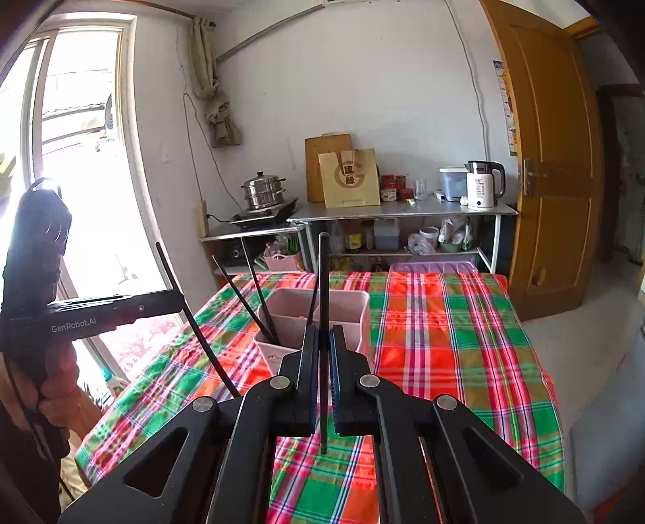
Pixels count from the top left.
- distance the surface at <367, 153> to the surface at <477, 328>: 1097 mm
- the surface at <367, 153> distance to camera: 1210 mm
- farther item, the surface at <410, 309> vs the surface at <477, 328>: the surface at <410, 309>
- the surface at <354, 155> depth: 1228 mm
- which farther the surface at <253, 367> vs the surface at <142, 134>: the surface at <142, 134>
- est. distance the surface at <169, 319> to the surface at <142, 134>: 1515 mm
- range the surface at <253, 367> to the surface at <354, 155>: 1175 mm
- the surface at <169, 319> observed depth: 1845 mm
